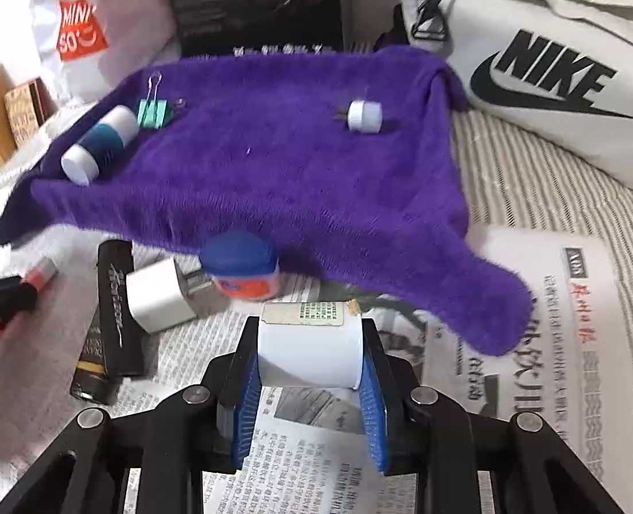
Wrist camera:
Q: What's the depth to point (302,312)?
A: 0.11m, roughly.
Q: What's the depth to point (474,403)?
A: 0.13m, roughly.
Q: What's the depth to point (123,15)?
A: 0.29m, roughly.
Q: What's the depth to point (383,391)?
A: 0.08m, roughly.
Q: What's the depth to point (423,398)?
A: 0.08m, roughly.
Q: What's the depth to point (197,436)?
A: 0.07m, roughly.
